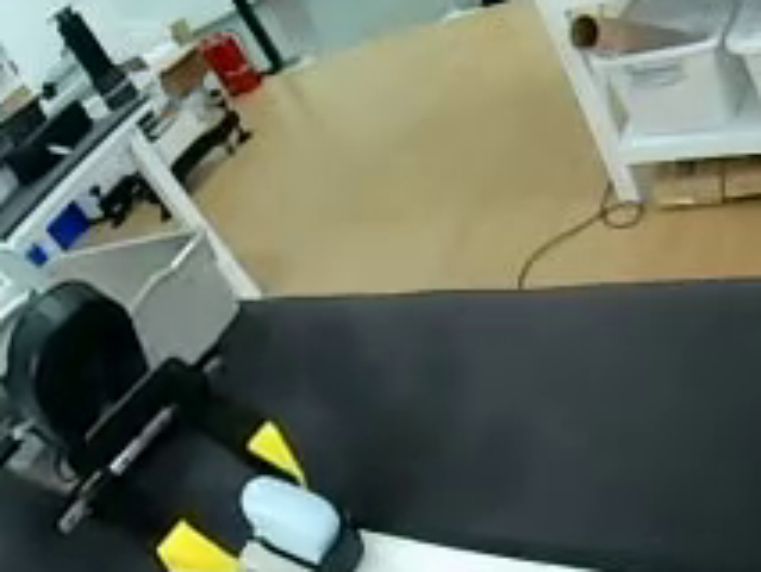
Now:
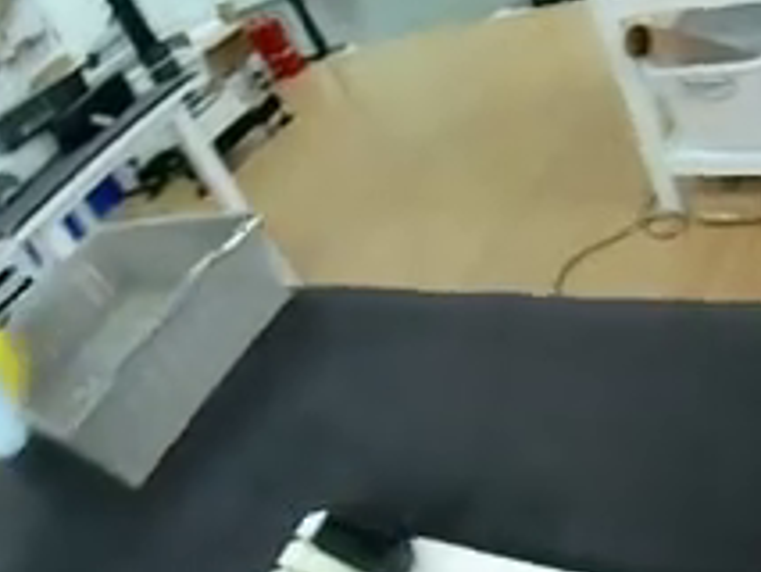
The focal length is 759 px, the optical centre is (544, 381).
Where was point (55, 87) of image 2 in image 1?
[12, 119]
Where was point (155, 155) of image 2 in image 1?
[117, 182]
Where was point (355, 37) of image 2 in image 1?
[309, 49]
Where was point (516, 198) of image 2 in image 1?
[476, 197]
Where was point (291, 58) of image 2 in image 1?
[246, 75]
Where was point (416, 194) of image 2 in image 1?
[377, 201]
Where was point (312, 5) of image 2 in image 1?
[265, 20]
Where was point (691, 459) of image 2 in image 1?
[623, 438]
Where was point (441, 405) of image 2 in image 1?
[382, 403]
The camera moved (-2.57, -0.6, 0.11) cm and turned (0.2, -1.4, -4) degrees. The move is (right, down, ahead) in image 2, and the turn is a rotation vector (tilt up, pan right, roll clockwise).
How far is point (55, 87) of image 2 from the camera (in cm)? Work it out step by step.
Same point in image 1: (12, 119)
Lens distortion: too large to triangulate
Estimated depth ≈ 175.1 cm
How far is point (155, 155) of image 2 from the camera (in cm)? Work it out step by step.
Same point in image 1: (117, 182)
Lens distortion: too large to triangulate
Estimated depth ≈ 370.4 cm
